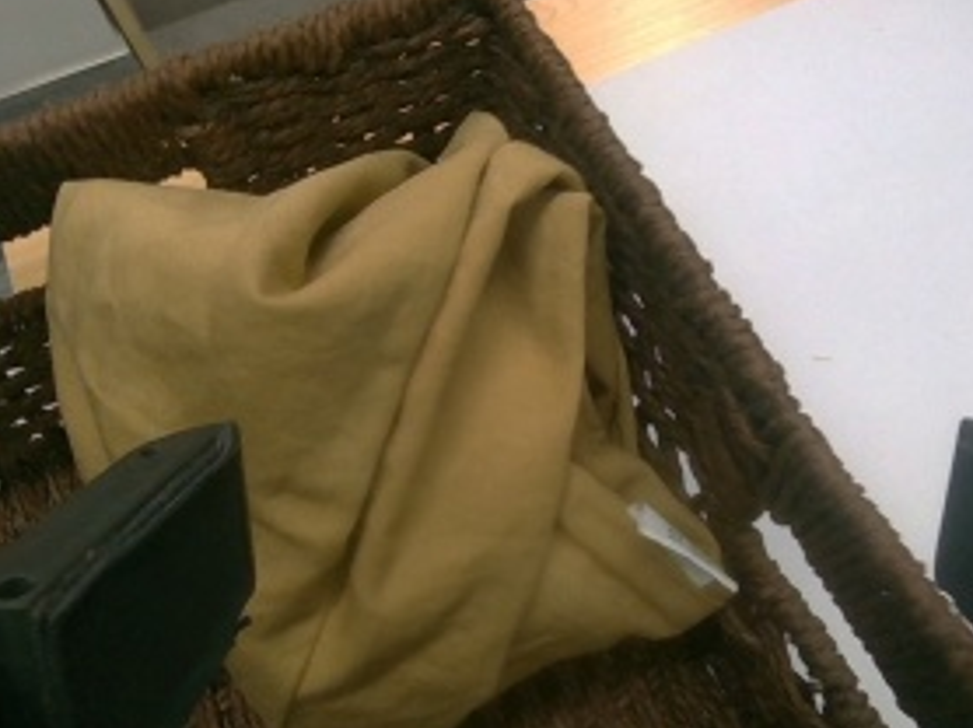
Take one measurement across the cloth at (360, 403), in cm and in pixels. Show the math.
True span ≈ 12.3 cm
Edge pixels: (287, 190), (468, 712)
Apparent span = √((468 - 287)² + (712 - 190)²) = 552 px
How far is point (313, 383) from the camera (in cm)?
14.5
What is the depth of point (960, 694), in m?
0.123
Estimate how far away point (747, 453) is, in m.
0.154
